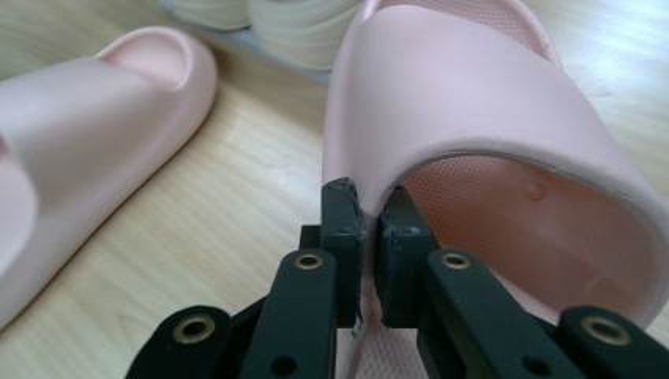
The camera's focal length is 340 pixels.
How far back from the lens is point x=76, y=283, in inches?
approx. 9 inches
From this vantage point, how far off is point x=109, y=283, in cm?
approx. 22 centimeters
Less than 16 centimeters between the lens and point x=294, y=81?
no
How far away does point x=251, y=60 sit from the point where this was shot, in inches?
approx. 11 inches
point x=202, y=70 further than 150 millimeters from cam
yes
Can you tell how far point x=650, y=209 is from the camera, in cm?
approx. 8 centimeters
